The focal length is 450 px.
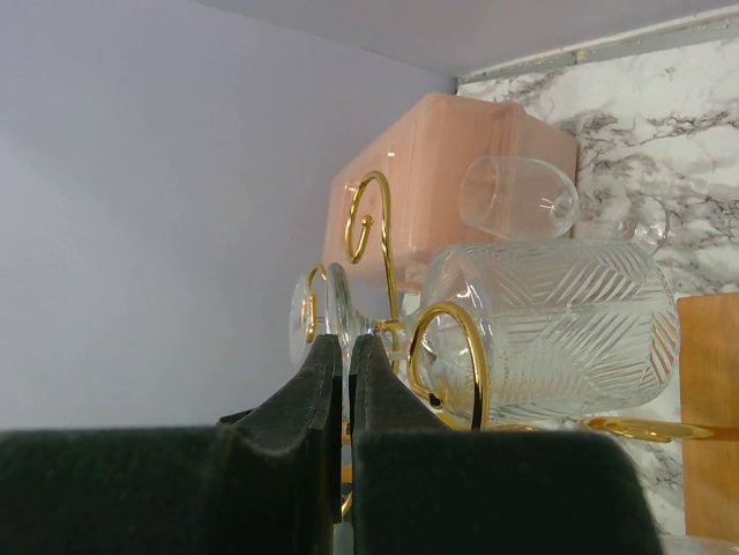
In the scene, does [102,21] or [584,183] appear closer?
[584,183]

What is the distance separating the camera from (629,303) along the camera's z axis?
6.72 inches

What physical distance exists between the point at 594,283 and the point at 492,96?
68.6 cm

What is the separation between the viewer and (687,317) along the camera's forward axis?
385 mm

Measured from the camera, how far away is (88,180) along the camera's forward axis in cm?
80.9

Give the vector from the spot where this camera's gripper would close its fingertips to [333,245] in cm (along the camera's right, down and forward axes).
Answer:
(-6.2, -7.9, 64.0)

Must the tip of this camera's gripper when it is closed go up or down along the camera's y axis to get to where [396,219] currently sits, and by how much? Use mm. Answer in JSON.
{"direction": "up", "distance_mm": 90}

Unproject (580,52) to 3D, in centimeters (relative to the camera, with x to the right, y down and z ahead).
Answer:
(27.3, -29.8, 58.9)

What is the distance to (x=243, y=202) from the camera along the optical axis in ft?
2.94

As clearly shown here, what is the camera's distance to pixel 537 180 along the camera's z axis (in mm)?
407

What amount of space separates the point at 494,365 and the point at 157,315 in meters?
0.88

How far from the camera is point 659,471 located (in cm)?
40.9

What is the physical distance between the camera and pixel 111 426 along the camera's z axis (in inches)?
36.78

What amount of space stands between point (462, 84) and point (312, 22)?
12.00 inches

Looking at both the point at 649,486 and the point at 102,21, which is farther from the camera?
the point at 102,21

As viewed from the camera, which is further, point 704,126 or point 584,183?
point 584,183

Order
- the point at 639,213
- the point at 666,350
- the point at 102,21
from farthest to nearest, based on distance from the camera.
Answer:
the point at 102,21
the point at 639,213
the point at 666,350

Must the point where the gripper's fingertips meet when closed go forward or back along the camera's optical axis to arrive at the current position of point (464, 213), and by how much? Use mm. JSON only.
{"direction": "forward", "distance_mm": 266}

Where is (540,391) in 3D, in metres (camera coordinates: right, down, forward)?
(0.063, 0.042, 0.170)

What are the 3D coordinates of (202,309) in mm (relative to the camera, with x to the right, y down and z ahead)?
(-349, 60, 930)

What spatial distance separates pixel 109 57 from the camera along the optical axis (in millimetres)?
771

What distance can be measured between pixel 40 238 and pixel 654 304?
37.60 inches

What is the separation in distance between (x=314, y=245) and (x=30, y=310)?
0.54 metres

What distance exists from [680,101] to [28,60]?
94.2 cm

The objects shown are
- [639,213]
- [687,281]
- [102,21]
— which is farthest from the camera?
[102,21]

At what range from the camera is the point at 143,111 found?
0.81 meters

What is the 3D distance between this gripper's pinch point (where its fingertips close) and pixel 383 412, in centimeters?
7.0
